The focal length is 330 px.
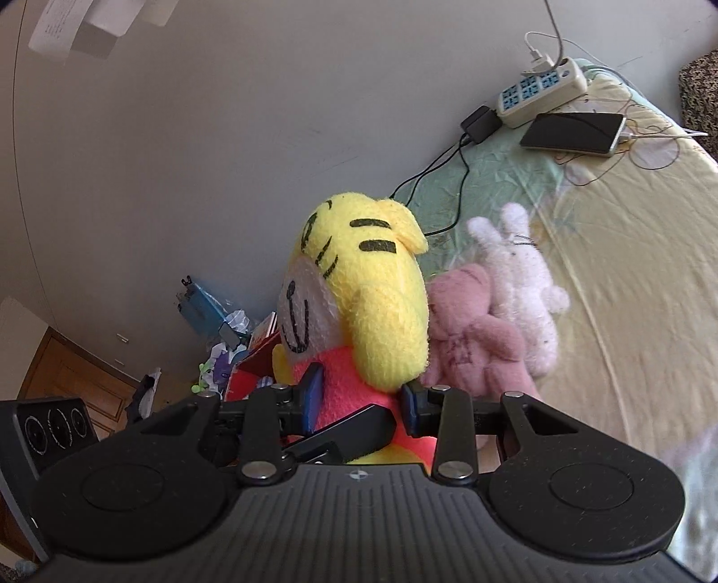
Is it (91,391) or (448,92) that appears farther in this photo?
(91,391)

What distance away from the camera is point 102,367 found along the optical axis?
82.73 inches

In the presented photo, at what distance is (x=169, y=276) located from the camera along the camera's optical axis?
3.513 ft

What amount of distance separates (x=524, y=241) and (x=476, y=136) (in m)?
0.342

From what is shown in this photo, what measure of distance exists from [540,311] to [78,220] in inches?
54.84

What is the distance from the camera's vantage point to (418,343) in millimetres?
117

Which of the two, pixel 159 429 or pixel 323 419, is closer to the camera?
pixel 159 429

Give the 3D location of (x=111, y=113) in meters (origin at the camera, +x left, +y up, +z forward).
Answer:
(0.634, 0.453, 0.584)

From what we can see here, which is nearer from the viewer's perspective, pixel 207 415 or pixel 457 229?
pixel 207 415

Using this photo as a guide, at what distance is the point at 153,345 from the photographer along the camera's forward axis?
1.574 meters

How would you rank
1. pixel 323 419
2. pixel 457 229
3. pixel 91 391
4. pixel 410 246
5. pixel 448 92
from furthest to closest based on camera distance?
pixel 91 391 > pixel 448 92 > pixel 457 229 > pixel 410 246 > pixel 323 419

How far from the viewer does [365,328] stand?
115 mm

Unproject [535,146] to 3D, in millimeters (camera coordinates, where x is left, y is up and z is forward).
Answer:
(-245, 203, 392)

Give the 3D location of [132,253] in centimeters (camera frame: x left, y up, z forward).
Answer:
(82.4, 13.7, 100.4)

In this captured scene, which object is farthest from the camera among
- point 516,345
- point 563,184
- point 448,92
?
point 448,92

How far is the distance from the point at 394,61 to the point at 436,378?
53.5 cm

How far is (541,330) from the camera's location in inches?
9.72

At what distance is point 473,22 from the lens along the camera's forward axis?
1.353 ft

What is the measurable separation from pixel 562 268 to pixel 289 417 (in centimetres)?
30.6

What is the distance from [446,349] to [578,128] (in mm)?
342

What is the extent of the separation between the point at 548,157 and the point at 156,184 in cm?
90.6

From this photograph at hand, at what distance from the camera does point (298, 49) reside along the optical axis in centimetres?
49.4

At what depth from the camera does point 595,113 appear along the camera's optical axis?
12.34 inches
